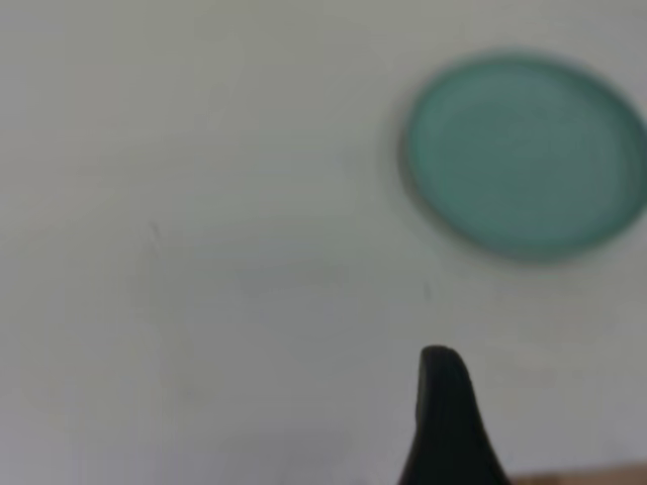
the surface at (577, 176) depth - 49.6 centimeters.
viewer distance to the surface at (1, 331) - 43.4 centimeters.
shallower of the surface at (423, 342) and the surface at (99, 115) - The surface at (423, 342).
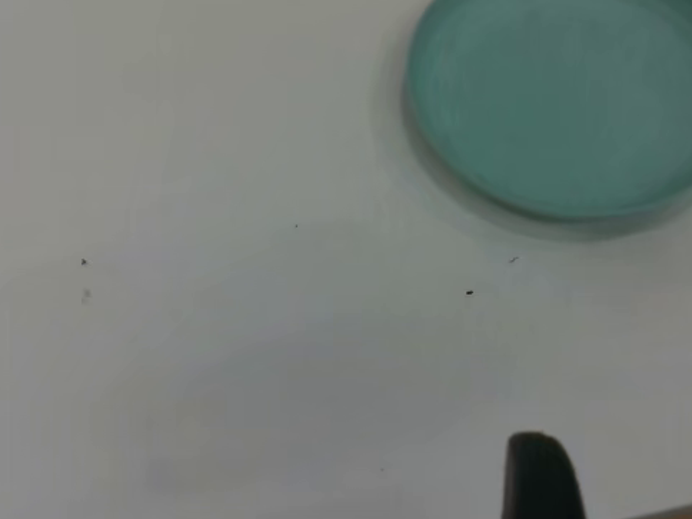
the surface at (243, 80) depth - 54.4 centimeters.
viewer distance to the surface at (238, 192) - 50.6 centimeters.
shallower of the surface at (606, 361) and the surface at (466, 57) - The surface at (606, 361).
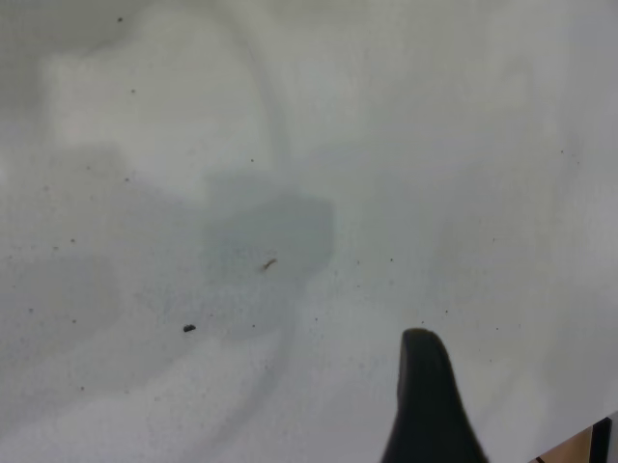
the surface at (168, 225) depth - 17.3 centimeters.
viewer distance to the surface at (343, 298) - 21.5 centimeters.
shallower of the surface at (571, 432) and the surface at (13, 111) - The surface at (13, 111).
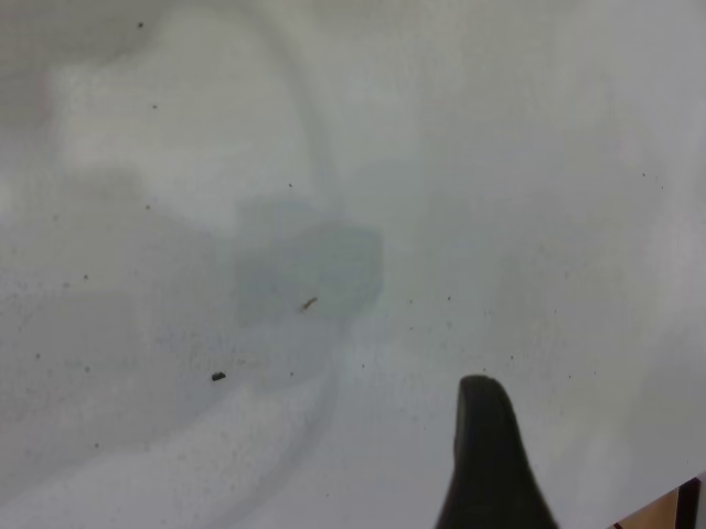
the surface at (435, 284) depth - 21.7 centimeters.
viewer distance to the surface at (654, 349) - 29.0 centimeters.
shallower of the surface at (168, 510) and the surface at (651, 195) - The surface at (168, 510).
